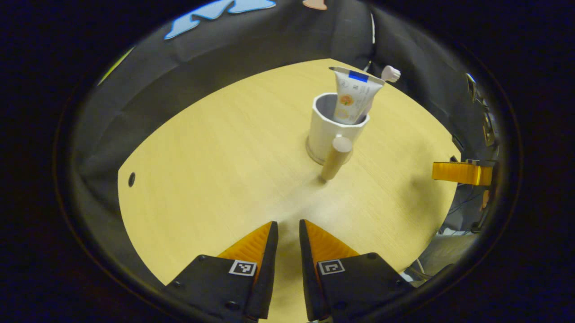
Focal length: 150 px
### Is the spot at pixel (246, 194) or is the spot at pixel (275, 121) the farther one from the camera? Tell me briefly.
The farther one is the spot at pixel (275, 121).

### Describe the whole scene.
A wide, fisheye view looks down on a light wooden table with dark material around it. A white mug with a tube in it stands on the table, and two black gripper fingers with orange tips and square printed markers reach in from the bottom. Part of another orange object shows at the right edge.

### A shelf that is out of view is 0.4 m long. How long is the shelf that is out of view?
The shelf is 0.4 m long.

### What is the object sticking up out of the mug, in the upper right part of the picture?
It is a mostly white squeeze tube with a blue patch near its top end.

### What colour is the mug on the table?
White.

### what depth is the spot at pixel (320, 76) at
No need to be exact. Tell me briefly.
Estimated at 38 centimetres.

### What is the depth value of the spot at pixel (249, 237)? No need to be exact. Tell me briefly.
About 9 centimetres.

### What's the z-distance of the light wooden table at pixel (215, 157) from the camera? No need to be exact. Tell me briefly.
Roughly 25 centimetres.

